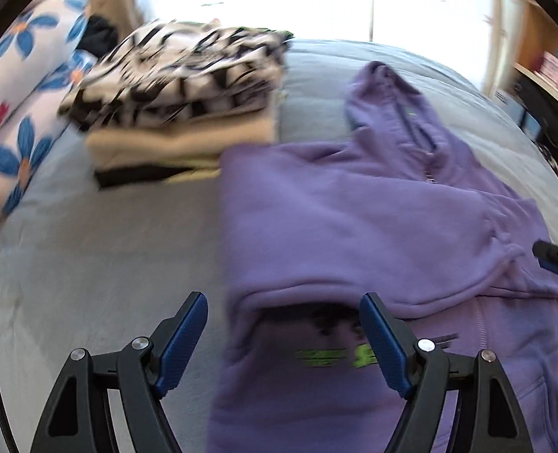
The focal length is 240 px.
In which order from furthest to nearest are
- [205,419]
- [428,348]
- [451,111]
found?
[451,111] → [205,419] → [428,348]

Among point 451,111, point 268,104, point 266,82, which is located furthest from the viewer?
point 451,111

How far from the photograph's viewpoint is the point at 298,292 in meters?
0.14

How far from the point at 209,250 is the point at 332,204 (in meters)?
0.11

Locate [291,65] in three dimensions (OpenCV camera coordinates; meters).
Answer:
(0.026, -0.367, 0.454)

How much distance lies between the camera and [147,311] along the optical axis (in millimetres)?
164

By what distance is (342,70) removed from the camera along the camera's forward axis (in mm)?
447

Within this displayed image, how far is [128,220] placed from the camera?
222mm

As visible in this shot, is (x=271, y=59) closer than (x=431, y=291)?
No

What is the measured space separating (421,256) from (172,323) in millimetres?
191

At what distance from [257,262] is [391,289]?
10.2 cm

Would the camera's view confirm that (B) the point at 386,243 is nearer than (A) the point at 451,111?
Yes

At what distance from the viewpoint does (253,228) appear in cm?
16.9

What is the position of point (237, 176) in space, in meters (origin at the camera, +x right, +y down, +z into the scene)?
(-0.037, -0.045, 0.208)

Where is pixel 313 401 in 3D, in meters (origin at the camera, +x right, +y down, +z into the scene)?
(0.023, 0.115, 0.125)

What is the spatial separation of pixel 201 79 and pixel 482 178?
388 mm

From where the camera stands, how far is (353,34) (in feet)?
2.57

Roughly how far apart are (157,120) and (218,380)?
0.784 feet

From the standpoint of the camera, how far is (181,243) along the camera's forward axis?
20.3 centimetres

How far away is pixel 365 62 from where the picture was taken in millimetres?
498

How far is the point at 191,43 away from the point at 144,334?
0.33 metres

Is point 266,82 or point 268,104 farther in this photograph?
point 268,104

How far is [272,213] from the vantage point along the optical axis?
18.0cm
